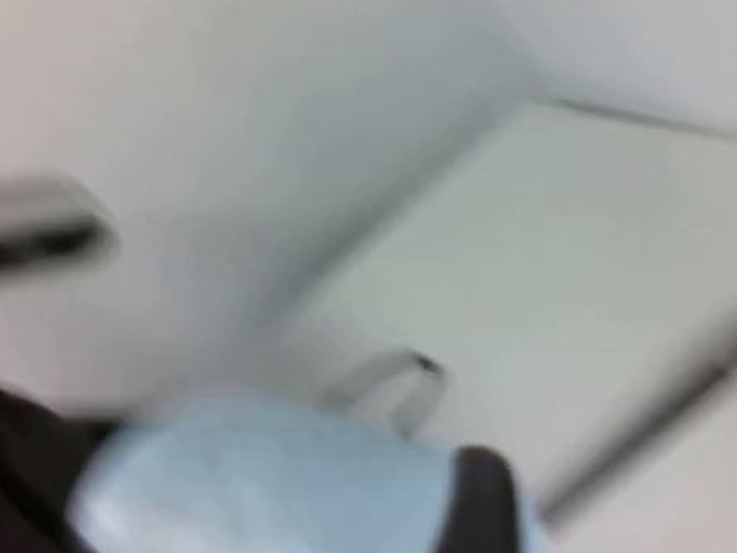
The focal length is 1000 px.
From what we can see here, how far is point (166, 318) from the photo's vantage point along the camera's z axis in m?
1.016

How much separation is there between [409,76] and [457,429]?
37.7cm

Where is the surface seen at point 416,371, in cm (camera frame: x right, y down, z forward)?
(4.2, 8.3, 87.8)

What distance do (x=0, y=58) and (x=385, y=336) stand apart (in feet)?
1.361

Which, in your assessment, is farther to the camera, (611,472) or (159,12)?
(159,12)

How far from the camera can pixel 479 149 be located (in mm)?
1113

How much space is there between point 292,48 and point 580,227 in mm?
310

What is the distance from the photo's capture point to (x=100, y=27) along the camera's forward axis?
838 millimetres

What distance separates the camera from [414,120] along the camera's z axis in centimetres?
102.0

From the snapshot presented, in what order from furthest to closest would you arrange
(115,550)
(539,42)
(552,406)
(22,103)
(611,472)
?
(539,42) → (22,103) → (552,406) → (611,472) → (115,550)

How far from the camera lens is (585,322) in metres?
0.788

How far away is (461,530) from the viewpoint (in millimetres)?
95

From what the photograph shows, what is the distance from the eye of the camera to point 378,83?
982 mm

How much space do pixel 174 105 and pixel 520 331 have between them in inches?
14.41

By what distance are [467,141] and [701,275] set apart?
14.46 inches

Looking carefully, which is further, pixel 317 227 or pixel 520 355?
pixel 317 227

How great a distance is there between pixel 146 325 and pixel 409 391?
0.300 m

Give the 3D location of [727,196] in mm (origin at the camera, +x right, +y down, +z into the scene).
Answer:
(283, -63, 790)

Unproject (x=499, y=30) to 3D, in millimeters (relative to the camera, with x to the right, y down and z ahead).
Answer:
(135, -253, 1027)

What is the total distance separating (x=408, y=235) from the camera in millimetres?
1076

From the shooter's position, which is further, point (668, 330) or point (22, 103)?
point (22, 103)

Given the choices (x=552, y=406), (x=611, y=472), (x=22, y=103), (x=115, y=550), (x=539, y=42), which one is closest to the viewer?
(x=115, y=550)

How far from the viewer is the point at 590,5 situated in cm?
84.4
